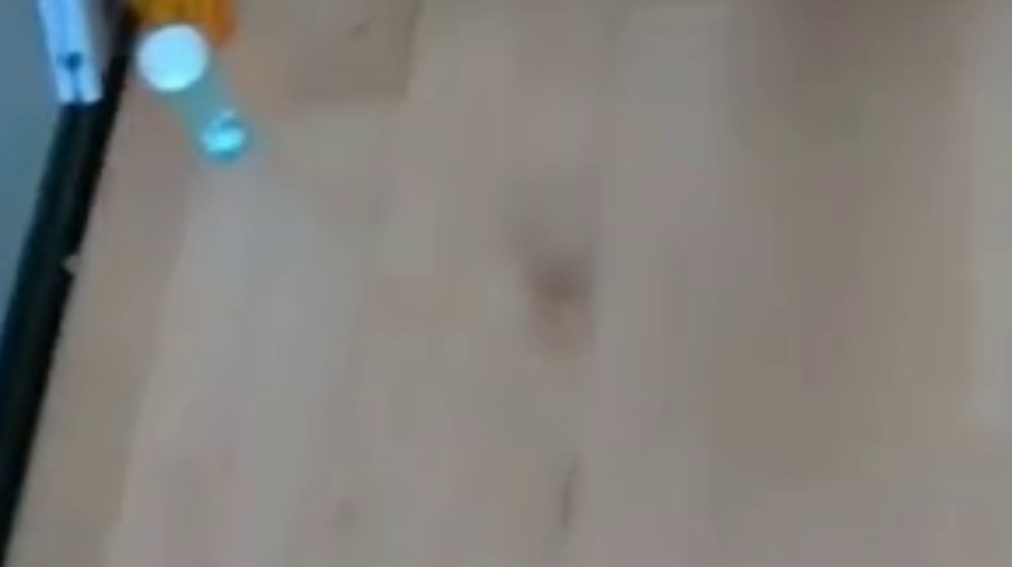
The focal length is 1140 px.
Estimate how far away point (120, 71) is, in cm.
55.1
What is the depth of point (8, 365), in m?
0.508
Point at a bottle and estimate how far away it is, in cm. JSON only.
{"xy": [180, 75], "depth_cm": 46.3}
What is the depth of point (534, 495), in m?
0.438
